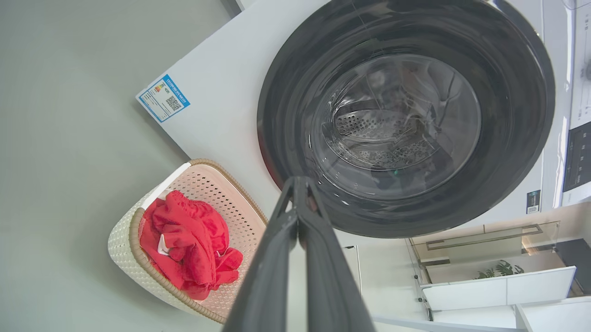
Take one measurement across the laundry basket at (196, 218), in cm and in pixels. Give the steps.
Physical span ≈ 25.4 cm
Endpoints: (157, 297), (222, 168)
Span in pixels = √((222 - 157)² + (297 - 168)²) = 144 px
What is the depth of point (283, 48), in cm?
35.5
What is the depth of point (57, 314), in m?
0.307
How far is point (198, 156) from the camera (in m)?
0.547
